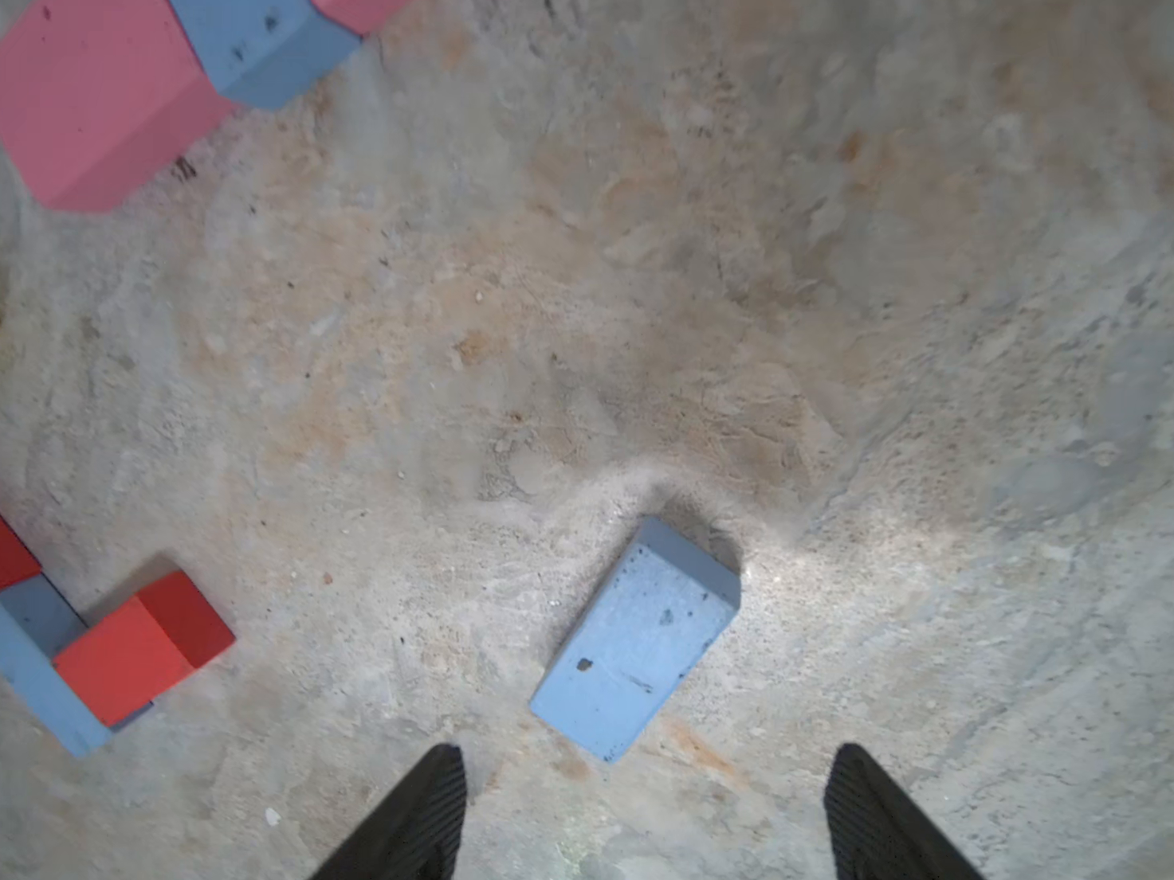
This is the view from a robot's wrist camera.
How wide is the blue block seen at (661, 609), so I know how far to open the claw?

about 0.029 m

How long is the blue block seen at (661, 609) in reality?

about 0.062 m

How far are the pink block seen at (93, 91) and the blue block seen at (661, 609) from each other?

about 0.167 m

